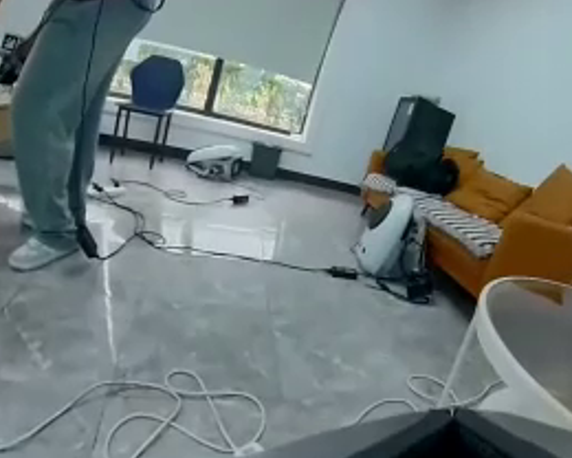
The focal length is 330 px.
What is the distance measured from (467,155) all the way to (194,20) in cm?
262.7

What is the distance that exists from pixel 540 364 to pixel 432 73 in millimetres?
3396

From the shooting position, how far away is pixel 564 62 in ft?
4.623

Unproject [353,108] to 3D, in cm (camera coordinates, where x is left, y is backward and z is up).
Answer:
(-57.6, -313.9, 115.5)

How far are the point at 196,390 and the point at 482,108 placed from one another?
2493 mm

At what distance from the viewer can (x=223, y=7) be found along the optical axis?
291.5 centimetres

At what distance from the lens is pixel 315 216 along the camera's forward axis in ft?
7.627

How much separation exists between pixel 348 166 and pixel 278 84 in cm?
102.0

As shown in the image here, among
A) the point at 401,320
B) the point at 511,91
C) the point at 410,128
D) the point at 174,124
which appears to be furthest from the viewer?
the point at 174,124

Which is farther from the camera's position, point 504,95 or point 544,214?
point 504,95

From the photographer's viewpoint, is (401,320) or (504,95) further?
(504,95)

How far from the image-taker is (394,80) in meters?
3.035

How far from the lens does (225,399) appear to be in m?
0.776

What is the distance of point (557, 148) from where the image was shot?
141.4cm

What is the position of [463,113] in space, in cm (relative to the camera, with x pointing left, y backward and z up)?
(-136.2, -240.1, 99.2)

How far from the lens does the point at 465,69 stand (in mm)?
2459

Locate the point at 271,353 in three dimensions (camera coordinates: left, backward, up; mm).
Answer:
(54, -952, -342)

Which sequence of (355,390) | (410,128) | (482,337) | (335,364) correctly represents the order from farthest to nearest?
(410,128), (335,364), (355,390), (482,337)

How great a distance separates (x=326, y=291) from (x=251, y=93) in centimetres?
245.6

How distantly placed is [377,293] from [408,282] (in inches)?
7.49

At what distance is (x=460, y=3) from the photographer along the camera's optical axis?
2.698 metres

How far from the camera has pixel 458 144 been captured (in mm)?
2400
